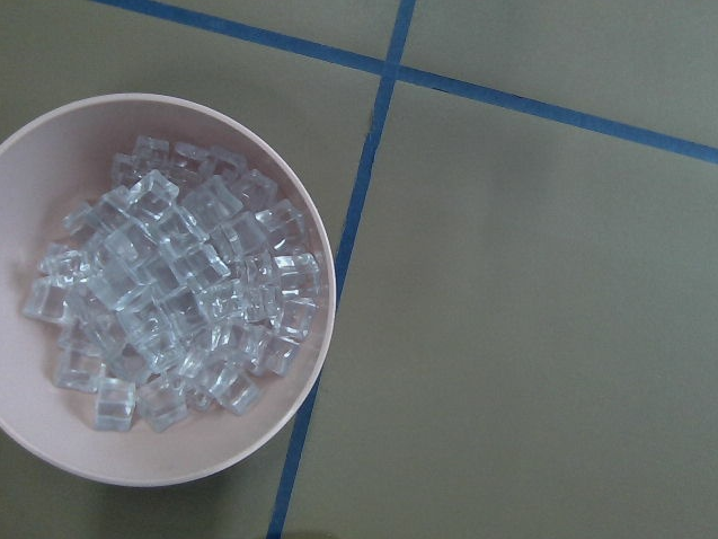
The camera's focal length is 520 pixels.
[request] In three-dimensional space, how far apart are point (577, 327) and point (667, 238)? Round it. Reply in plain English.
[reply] Looks like 0.09 meters.
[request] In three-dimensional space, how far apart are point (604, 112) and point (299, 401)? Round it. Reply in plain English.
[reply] Looks like 0.28 meters.
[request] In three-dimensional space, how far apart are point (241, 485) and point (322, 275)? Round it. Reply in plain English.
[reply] Looks like 0.18 meters.
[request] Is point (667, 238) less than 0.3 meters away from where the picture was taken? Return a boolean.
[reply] False
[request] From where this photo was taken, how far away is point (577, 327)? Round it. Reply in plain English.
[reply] 0.37 meters, roughly.
